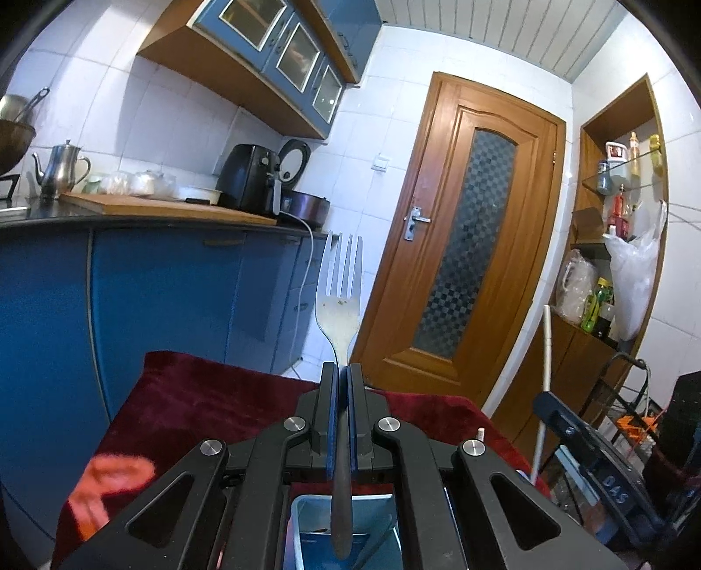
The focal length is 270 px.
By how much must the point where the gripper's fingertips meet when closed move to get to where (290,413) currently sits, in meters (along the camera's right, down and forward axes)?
(-0.071, 0.116, 0.202)

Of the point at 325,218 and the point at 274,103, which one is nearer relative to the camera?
the point at 274,103

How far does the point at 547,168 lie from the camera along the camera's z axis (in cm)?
104.9

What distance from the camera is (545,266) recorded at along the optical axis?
1.163m

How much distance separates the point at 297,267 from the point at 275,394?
842 millimetres

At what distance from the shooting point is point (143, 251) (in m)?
0.408

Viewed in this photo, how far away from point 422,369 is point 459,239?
0.731 metres

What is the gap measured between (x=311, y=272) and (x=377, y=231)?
417 millimetres

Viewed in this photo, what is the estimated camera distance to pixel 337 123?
1.328m

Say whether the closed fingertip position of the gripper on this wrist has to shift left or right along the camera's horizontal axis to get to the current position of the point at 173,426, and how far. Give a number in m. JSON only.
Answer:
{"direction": "left", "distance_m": 0.190}

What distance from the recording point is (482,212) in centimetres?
121.8

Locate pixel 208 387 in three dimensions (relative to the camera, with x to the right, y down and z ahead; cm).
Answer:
(-18.4, 11.8, 31.9)

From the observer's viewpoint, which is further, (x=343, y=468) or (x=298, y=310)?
(x=298, y=310)

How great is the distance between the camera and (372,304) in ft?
4.738

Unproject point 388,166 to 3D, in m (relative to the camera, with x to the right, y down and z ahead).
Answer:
(0.234, -0.713, 1.313)

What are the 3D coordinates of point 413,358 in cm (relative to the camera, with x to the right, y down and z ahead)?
(38.1, 32.3, 143.5)

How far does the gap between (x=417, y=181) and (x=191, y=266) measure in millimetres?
1151

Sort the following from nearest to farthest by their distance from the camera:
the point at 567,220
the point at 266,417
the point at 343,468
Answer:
1. the point at 343,468
2. the point at 266,417
3. the point at 567,220

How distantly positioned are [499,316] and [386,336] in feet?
2.093

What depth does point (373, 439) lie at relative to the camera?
76 millimetres

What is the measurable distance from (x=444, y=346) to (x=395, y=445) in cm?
144.7

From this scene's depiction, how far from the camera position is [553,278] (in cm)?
110.3

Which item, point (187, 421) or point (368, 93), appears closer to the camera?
point (187, 421)

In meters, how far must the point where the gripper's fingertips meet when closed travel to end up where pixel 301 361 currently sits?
1.578

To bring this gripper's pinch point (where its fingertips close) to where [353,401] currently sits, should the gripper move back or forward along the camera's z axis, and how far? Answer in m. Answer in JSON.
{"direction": "back", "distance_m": 0.038}

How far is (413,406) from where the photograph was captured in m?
0.425

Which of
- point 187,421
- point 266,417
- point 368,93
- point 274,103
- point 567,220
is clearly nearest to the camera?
point 187,421
